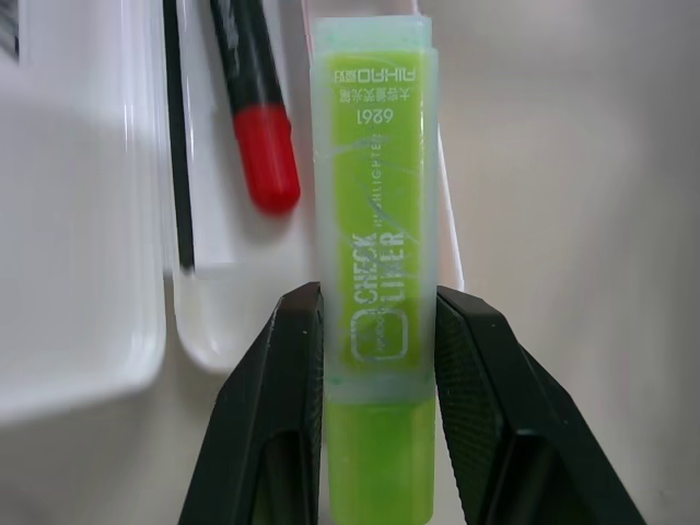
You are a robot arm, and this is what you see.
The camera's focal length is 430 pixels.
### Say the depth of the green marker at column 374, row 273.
88 mm

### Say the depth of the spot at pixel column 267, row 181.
134 mm

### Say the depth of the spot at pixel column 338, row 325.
91 mm

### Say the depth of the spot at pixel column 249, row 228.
143 mm

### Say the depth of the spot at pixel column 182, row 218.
139 mm

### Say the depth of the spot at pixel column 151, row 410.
132 mm

